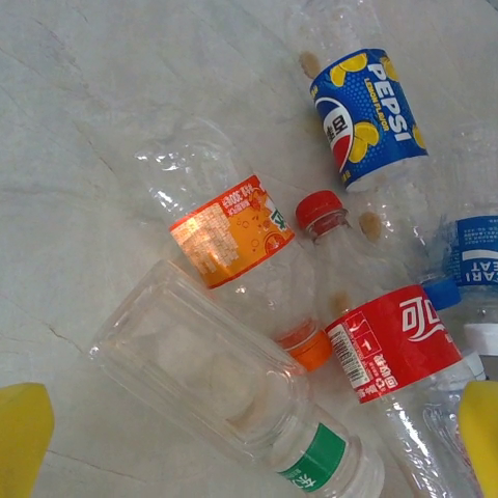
**Question:** Which way should the camera pan to push the Pepsi bottle at pixel (366, 115) out of the frame as quickly as possible: right or left?
(1) right
(2) left
**Answer:** 2

**Question:** When handing tools across in bottom-to-top image order, which of the orange-label bottle at pixel (231, 231) or the flattened green-label bottle at pixel (227, 385) passes over last?
(1) the flattened green-label bottle
(2) the orange-label bottle
**Answer:** 2

**Question:** To move the red-label bottle at pixel (397, 343) toward the middle of the image, do I slide it left or right?
(1) left
(2) right
**Answer:** 1

**Question:** Which of the gripper's sides, right or left, faces away from the Pepsi bottle at pixel (366, 115) from the wrist camera's view?
(1) left
(2) right
**Answer:** 1

**Question:** If the robot visits the Pocari bottle at pixel (491, 254) first and then the flattened green-label bottle at pixel (227, 385), which way does it travel between them, left or right?
(1) right
(2) left
**Answer:** 2

